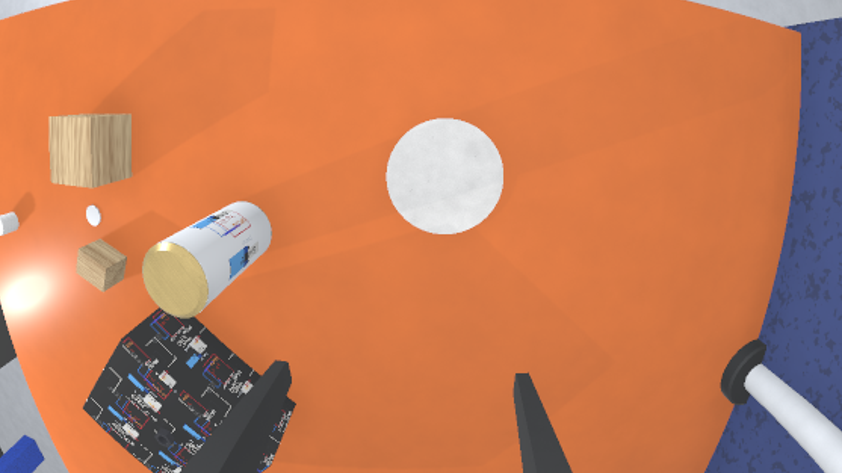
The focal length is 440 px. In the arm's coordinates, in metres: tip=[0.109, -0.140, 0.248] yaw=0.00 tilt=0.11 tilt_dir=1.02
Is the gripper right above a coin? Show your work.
Coin: at (92, 215)
Spot straight below the gripper: (414, 230)
Offset right in the image ≈ -0.349 m
Offset up in the image ≈ 0.003 m
Image right, in the arm's axes = (cos(yaw), sin(yaw)) = (cos(0.00), sin(0.00)) = (1.000, 0.000)
Image up, in the arm's axes = (-sin(yaw), cos(yaw)) = (0.000, 1.000)
Move = offset right × image right + offset up × image up = -0.349 × (1.000, 0.000) + 0.003 × (0.000, 1.000) = (-0.349, 0.003) m
New position = tip + move = (0.109, -0.140) + (-0.349, 0.003) = (-0.240, -0.137) m
Length of the move = √((-0.349)² + 0.003²) = 0.349 m
Lined up (within 0.02 m)? 0.349 ≥ 0.02, so no
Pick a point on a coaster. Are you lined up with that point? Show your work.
Coaster: at (445, 176)
Spot straight below the gripper: (414, 230)
Offset right in the image ≈ 0.026 m
Offset up in the image ≈ 0.048 m
Image right, in the arm's axes = (cos(yaw), sin(yaw)) = (cos(0.00), sin(0.00)) = (1.000, 0.000)
Image up, in the arm's axes = (-sin(yaw), cos(yaw)) = (0.000, 1.000)
Move = offset right × image right + offset up × image up = 0.026 × (1.000, 0.000) + 0.048 × (0.000, 1.000) = (0.026, 0.048) m
New position = tip + move = (0.109, -0.140) + (0.026, 0.048) = (0.135, -0.092) m
Length of the move = √(0.026² + 0.048²) = 0.055 m
Lined up (within 0.02 m)? 0.055 ≥ 0.02, so no
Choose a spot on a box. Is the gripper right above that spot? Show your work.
Box: at (173, 392)
Spot straight below the gripper: (414, 230)
Offset right in the image ≈ -0.206 m
Offset up in the image ≈ -0.124 m
Image right, in the arm's axes = (cos(yaw), sin(yaw)) = (cos(0.00), sin(0.00)) = (1.000, 0.000)
Image up, in the arm's axes = (-sin(yaw), cos(yaw)) = (0.000, 1.000)
Move = offset right × image right + offset up × image up = -0.206 × (1.000, 0.000) + (-0.124) × (0.000, 1.000) = (-0.206, -0.124) m
New position = tip + move = (0.109, -0.140) + (-0.206, -0.124) = (-0.097, -0.264) m
Length of the move = √((-0.206)² + (-0.124)²) = 0.240 m
Lined up (within 0.02 m)? 0.240 ≥ 0.02, so no
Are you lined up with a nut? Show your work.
Nut: at (164, 437)
Spot straight below the gripper: (414, 230)
Offset right in the image ≈ -0.229 m
Offset up in the image ≈ -0.177 m
Image right, in the arm's axes = (cos(yaw), sin(yaw)) = (cos(0.00), sin(0.00)) = (1.000, 0.000)
Image up, in the arm's axes = (-sin(yaw), cos(yaw)) = (0.000, 1.000)
Move = offset right × image right + offset up × image up = -0.229 × (1.000, 0.000) + (-0.177) × (0.000, 1.000) = (-0.229, -0.177) m
New position = tip + move = (0.109, -0.140) + (-0.229, -0.177) = (-0.120, -0.317) m
Length of the move = √((-0.229)² + (-0.177)²) = 0.289 m
Lined up (within 0.02 m)? 0.289 ≥ 0.02, so no
